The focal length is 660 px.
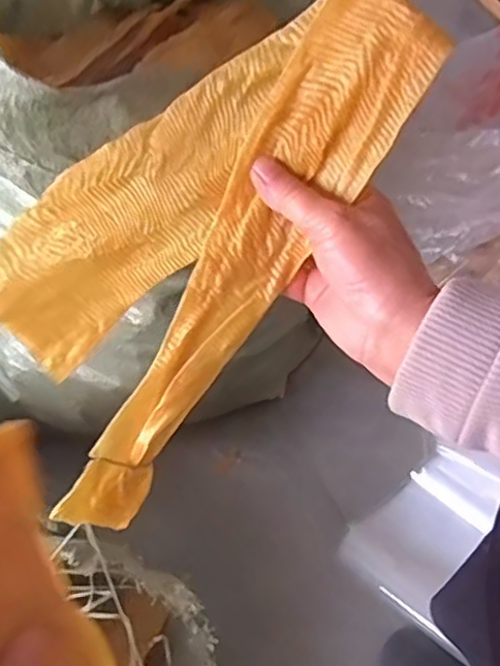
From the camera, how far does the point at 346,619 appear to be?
770 millimetres

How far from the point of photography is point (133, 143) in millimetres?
387

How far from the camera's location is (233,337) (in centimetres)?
39.3

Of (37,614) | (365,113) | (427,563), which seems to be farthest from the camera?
(427,563)

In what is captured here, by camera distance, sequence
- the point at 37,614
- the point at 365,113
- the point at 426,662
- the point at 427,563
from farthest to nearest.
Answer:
the point at 427,563 → the point at 426,662 → the point at 365,113 → the point at 37,614

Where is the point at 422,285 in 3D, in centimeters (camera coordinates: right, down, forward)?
(8.7, -2.3, 33.4)

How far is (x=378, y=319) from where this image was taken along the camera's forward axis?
13.15 inches

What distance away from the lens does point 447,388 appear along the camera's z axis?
1.036 ft

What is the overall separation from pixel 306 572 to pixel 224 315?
52.9cm

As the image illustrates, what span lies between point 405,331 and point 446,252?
58.8cm

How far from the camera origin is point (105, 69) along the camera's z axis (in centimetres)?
64.2

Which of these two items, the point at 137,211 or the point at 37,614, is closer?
the point at 37,614

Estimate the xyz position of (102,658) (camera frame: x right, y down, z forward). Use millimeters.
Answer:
(-79, 173, 338)

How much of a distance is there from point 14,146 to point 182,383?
0.894 ft

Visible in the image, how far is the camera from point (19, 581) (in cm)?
30.8

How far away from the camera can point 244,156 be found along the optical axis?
0.38 m

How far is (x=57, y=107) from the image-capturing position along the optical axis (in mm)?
497

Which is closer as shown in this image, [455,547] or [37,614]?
[37,614]

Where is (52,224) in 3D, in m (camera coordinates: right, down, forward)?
(-0.114, -0.061, 0.392)

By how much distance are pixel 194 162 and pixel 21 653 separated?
26.9cm

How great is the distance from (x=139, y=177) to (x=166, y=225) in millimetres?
30

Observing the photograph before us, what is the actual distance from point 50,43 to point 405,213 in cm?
44.1

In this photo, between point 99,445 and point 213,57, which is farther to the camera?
point 213,57
